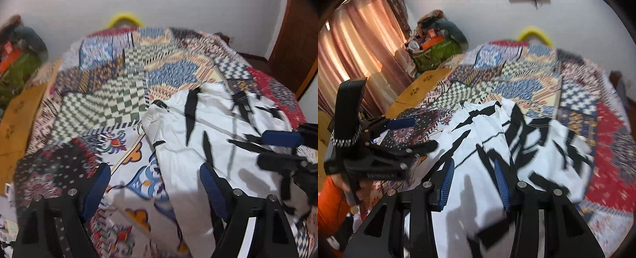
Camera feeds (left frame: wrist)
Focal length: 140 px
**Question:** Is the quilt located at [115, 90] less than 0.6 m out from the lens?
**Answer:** yes

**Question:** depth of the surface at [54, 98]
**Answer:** ~30.6 cm

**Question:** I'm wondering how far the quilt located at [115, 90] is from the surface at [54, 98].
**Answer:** ~20.7 cm

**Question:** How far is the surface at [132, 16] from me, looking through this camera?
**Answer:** ~90.6 cm

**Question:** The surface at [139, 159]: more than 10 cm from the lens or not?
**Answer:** yes

